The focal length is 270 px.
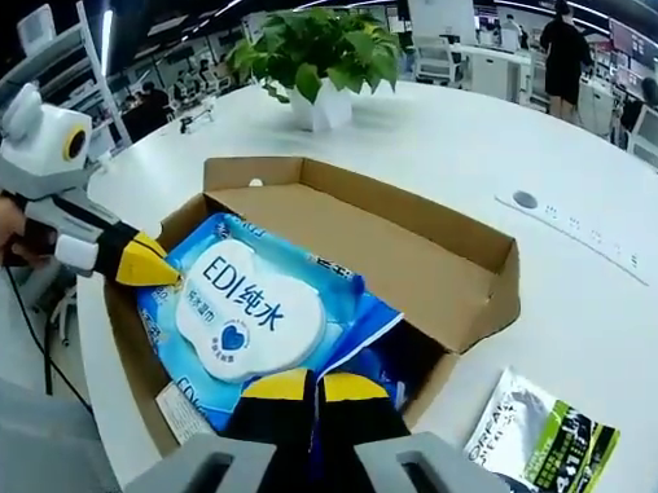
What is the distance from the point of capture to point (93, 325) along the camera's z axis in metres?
0.281

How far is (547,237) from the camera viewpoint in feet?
0.870

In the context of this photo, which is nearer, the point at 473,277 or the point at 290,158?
the point at 473,277

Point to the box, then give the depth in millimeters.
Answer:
(430, 255), 239 millimeters

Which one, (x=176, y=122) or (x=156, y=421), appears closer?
(x=156, y=421)

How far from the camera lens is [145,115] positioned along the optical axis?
2.138m

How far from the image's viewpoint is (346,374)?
103 millimetres

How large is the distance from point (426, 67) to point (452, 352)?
3376mm

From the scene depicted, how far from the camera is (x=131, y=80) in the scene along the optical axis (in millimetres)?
4013

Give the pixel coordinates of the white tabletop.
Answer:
(624,333)

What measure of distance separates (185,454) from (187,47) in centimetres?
708.1

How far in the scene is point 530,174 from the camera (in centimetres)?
36.1

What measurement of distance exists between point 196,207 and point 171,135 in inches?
38.72

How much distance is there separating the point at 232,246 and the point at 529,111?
88.5 cm

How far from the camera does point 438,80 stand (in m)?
2.531

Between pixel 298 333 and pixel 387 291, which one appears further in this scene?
pixel 387 291

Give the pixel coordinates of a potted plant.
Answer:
[320, 54]

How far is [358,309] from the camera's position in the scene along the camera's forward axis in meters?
0.129

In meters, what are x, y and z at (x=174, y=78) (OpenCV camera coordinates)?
(-3.408, -3.826, 4.540)

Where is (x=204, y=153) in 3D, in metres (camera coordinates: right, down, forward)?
(-0.336, -0.255, 0.654)
